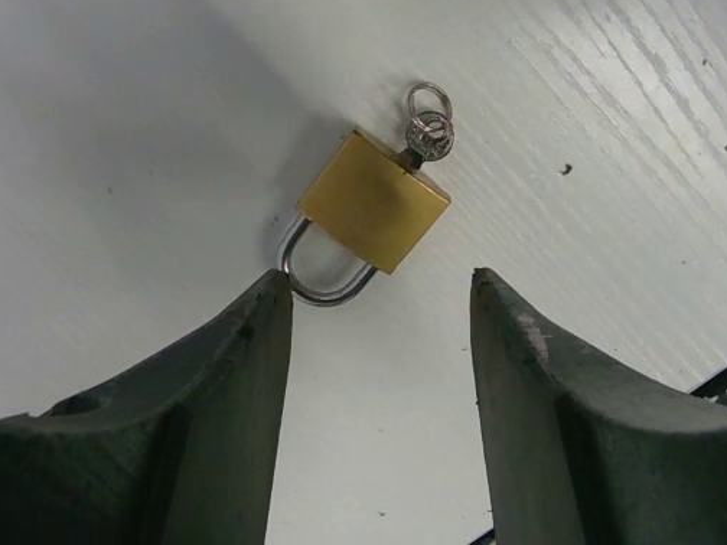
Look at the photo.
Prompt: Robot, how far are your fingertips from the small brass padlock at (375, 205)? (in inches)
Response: Approximately 1.6 in.

